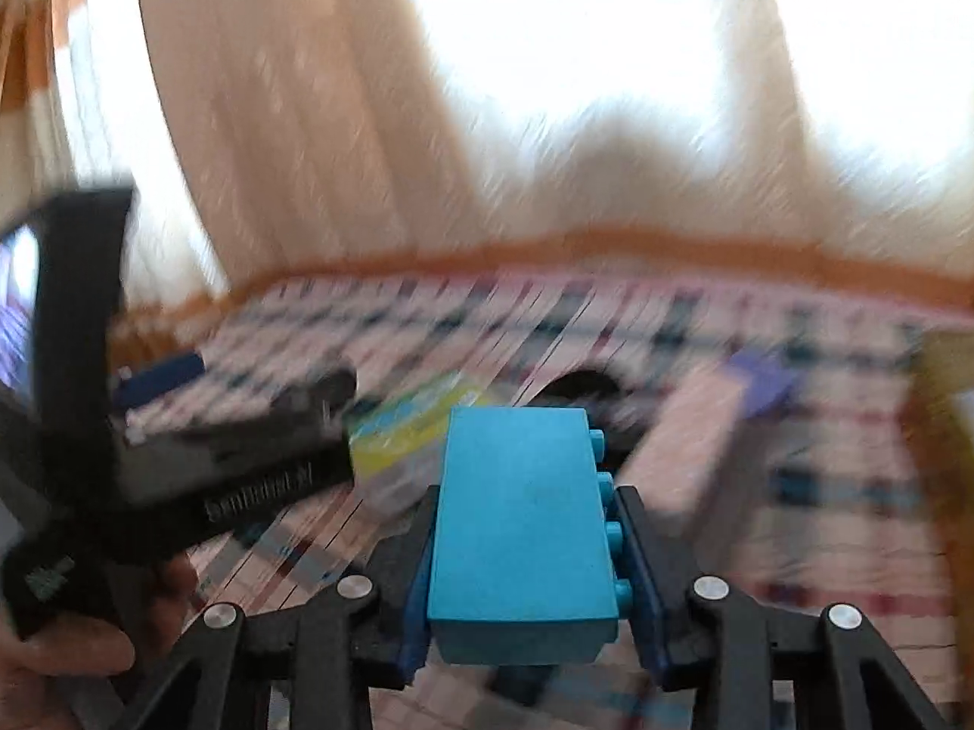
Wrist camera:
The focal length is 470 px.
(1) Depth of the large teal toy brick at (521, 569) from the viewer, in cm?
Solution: 9.0 cm
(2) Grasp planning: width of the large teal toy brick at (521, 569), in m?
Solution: 0.038 m
